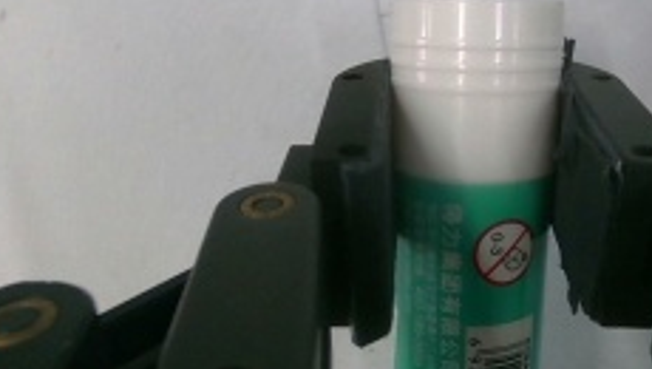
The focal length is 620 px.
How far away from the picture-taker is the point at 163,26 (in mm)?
147

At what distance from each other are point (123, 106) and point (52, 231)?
0.037 m

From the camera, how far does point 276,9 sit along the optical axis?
13.7cm

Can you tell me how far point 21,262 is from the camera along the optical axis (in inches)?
6.60

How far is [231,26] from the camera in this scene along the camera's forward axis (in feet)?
0.464

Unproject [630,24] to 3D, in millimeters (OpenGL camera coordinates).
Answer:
(59, 31, -112)

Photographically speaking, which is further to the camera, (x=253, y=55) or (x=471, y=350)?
(x=253, y=55)

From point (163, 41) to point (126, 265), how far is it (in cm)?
5.4

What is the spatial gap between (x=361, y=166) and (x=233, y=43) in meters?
0.071

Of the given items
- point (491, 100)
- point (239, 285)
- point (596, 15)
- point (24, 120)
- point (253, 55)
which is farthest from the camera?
point (24, 120)

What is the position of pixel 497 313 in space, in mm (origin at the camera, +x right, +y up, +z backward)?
(28, -21, -99)

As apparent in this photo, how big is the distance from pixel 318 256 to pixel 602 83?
0.055 metres

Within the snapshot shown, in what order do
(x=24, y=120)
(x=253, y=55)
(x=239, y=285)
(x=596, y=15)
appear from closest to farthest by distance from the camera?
(x=239, y=285), (x=596, y=15), (x=253, y=55), (x=24, y=120)

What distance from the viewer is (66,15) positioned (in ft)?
0.511

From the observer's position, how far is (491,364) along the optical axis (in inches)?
4.01

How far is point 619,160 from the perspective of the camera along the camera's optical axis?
0.076m

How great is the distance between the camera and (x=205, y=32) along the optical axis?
144 mm

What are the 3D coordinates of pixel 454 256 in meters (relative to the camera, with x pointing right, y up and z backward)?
(0.021, -0.012, -0.097)

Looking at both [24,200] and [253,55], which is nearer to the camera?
[253,55]

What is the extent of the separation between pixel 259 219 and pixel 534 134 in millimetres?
45

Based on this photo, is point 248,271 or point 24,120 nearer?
point 248,271

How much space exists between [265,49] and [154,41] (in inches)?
1.08

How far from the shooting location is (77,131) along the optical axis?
15.8 cm
